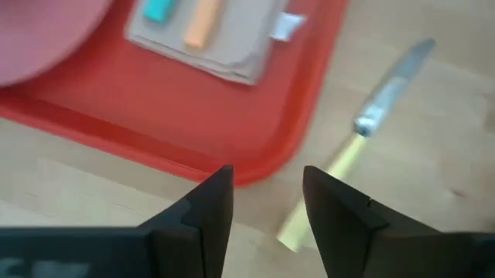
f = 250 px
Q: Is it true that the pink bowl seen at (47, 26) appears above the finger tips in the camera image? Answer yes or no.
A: yes
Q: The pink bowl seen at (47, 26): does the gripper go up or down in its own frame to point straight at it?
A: up
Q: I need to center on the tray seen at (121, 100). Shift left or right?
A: left
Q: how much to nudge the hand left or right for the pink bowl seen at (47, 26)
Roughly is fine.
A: left by 20 cm
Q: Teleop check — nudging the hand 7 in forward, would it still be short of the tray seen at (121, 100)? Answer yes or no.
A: no
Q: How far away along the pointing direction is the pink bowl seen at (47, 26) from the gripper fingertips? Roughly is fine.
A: 15 cm
